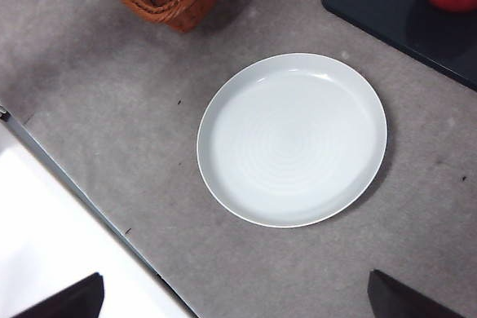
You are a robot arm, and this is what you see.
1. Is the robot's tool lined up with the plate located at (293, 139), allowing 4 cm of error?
No.
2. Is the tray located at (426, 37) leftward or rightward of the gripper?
Right.
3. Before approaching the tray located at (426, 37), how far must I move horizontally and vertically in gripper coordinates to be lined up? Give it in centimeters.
18.6 cm to the right; 8.5 cm up.
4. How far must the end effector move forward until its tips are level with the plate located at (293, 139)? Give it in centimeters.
About 26.5 cm.
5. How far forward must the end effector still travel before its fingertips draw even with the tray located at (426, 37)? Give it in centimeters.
About 29.1 cm.
